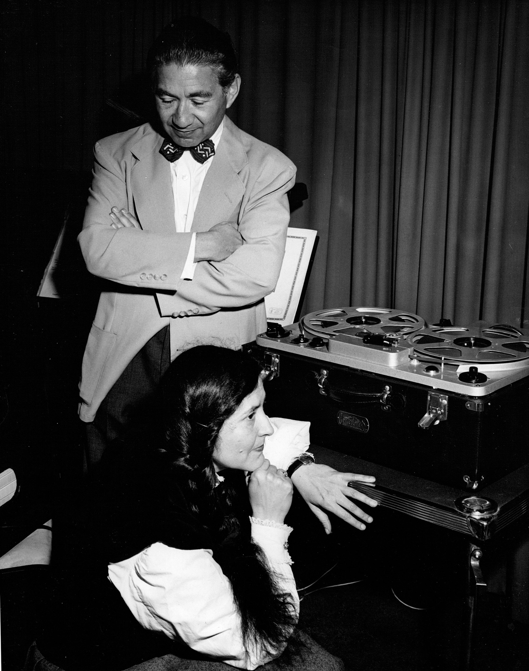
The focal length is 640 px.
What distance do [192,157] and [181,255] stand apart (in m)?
0.38

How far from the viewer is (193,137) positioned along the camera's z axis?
195 centimetres

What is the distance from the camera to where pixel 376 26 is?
2408mm

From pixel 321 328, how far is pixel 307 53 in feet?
4.48

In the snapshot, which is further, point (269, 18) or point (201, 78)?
point (269, 18)

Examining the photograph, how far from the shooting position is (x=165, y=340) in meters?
2.04

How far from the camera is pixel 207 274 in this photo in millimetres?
1930

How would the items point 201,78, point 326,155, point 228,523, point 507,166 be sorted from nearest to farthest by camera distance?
1. point 228,523
2. point 201,78
3. point 507,166
4. point 326,155

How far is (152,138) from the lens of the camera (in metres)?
2.11

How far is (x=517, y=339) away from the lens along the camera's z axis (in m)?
1.71

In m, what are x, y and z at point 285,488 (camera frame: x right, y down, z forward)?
(0.05, 0.34, 1.45)

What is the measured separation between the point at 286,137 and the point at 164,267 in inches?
43.6

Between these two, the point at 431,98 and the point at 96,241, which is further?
the point at 431,98

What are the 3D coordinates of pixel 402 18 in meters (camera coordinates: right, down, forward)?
(0.50, -1.16, 2.34)

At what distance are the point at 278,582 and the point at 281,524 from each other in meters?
0.14

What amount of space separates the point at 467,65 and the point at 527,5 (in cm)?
25

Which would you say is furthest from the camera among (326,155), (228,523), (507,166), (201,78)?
(326,155)

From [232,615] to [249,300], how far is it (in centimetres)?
101

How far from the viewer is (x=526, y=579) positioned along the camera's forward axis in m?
2.30

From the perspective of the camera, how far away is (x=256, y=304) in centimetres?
215

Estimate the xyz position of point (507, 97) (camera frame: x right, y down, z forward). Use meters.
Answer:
(0.81, -0.79, 2.14)

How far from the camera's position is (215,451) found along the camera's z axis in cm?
140

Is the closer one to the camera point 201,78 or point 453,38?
point 201,78
